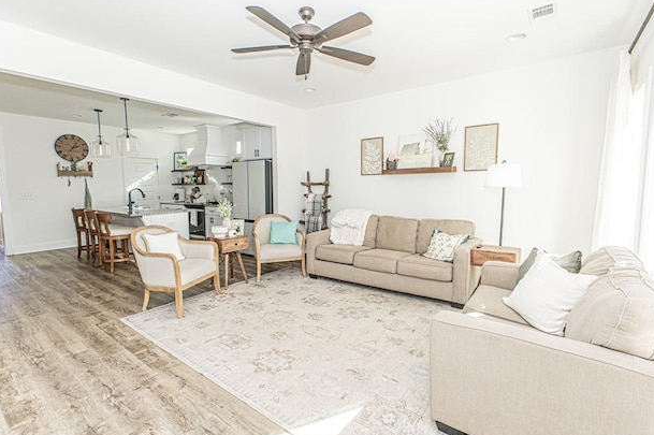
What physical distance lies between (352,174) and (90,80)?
3653 millimetres

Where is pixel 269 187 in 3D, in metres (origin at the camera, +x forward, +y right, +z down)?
(5.77, -1.06, -0.55)

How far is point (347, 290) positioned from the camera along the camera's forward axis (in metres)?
4.06

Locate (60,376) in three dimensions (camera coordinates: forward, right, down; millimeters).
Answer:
(2227, -1892, 1128)

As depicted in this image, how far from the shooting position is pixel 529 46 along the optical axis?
326cm

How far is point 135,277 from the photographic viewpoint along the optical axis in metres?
4.63

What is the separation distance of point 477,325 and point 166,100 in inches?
160

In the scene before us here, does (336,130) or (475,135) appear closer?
(475,135)

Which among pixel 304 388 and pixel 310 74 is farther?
pixel 310 74

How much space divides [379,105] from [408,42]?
6.12 ft

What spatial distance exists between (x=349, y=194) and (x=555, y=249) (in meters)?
2.95

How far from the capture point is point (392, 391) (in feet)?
6.82

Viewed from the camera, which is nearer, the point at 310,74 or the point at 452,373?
the point at 452,373

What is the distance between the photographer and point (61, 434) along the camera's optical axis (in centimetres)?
171

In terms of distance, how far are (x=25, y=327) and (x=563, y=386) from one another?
421 cm

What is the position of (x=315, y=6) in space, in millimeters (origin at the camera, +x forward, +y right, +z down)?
(2478, -93, -1654)

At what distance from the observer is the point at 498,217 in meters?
4.11

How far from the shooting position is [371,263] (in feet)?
13.0

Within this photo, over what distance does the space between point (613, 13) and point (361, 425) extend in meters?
3.67

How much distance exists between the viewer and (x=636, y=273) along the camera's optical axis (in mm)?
1610

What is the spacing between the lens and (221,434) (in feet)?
5.65

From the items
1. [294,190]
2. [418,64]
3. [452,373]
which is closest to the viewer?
[452,373]

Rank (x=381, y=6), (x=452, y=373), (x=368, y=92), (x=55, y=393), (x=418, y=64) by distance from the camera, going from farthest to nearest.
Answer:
(x=368, y=92)
(x=418, y=64)
(x=381, y=6)
(x=55, y=393)
(x=452, y=373)
